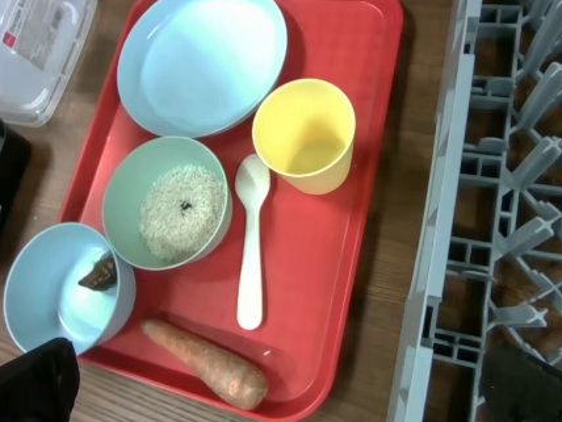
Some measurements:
### i need the depth for the spot at pixel column 422, row 308
In cm, please.
25.9 centimetres

### Estimate depth: the spot at pixel column 163, row 351. In cm, please.
37.9 centimetres

### I want to know how far the spot at pixel column 259, row 82 is from the spot at pixel column 200, row 412. In cm, please.
30.7 centimetres

### Determine whether the spot at pixel column 259, row 82 is located at a distance greater than 54 centimetres from the camera.
No

### Is it more than 60 centimetres from the camera to the spot at pixel column 519, row 120?
No

### Which one is closer up, the spot at pixel column 19, row 15 or the spot at pixel column 200, row 412?
The spot at pixel column 200, row 412

